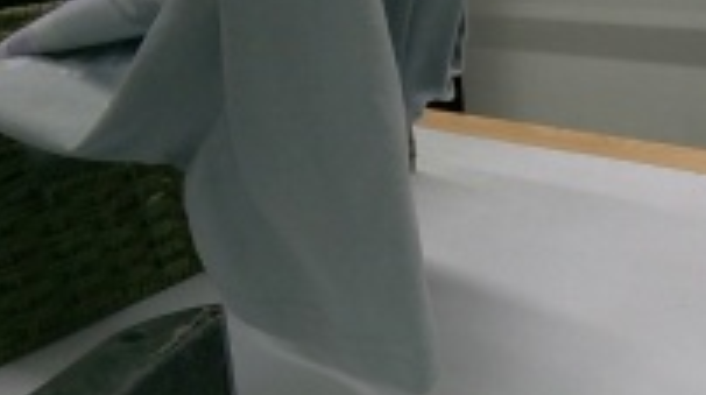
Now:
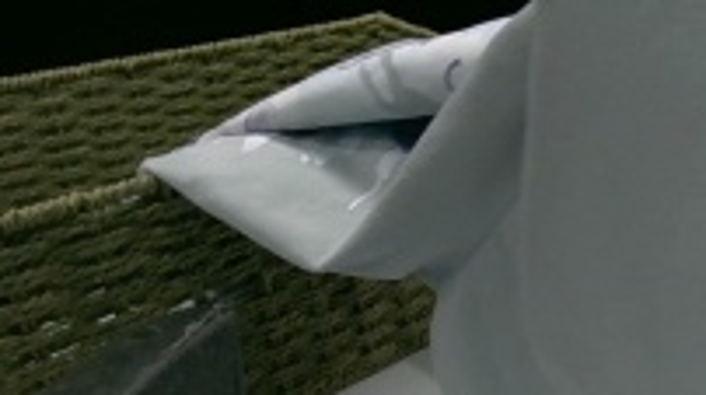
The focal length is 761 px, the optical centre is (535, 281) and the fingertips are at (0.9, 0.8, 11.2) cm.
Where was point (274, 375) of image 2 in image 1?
[66, 286]
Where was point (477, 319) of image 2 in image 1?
[217, 189]
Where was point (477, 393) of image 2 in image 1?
[228, 254]
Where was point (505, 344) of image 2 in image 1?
[241, 202]
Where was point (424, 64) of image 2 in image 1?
out of view
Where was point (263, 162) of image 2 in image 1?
[25, 77]
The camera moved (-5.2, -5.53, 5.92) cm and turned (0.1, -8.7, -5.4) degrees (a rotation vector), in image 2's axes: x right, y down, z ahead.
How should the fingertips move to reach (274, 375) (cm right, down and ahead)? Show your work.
Match in image 1: (66, 286)
Lens distortion: small
Without the rotation = (66, 286) rotated by (-0.1, 8.7, 5.4) degrees = (214, 251)
Parallax in y = 251 − 375 = -124 px
Pixels from centre = 251 − 281 = -30 px
Depth = (focal length × move down − pixels from centre × move ahead) ÷ parallax = (761 × (-5.53) − (-30) × 5.92) ÷ (-124) = (-4208.33 − (-177.6)) ÷ (-124) = -4030.73 ÷ (-124) = 32.5 cm
Right of the camera = (x − centre x) × depth ÷ focal length = (274 − 535) × 32.5 ÷ 761 = -11.1 cm
Down from the camera = (y − centre y) × depth ÷ focal length = (375 − 281) × 32.5 ÷ 761 = 4.0 cm
Offset = (right, down, depth) − fingertips = (-11.1, 4.0, 32.5) − (0.9, 0.8, 11.2) = (-12.0, 3.2, 21.3) cm
Between the fingers? no
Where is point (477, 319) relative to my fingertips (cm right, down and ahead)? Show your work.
Match in image 1: (217, 189)
Lens distortion: small
Without the rotation = (217, 189) rotated by (-0.1, 8.7, 5.4) degrees = (355, 172)
Parallax in y = 172 − 319 = -147 px
Pixels from centre = 172 − 281 = -109 px
Depth = (focal length × move down − pixels from centre × move ahead) ÷ parallax = (761 × (-5.53) − (-109) × 5.92) ÷ (-147) = (-4208.33 − (-645.28)) ÷ (-147) = -3563.05 ÷ (-147) = 24.2 cm
Right of the camera = (x − centre x) × depth ÷ focal length = (477 − 535) × 24.2 ÷ 761 = -1.8 cm
Down from the camera = (y − centre y) × depth ÷ focal length = (319 − 281) × 24.2 ÷ 761 = 1.2 cm
Offset = (right, down, depth) − fingertips = (-1.8, 1.2, 24.2) − (0.9, 0.8, 11.2) = (-2.7, 0.4, 13.0) cm
Between the fingers? no
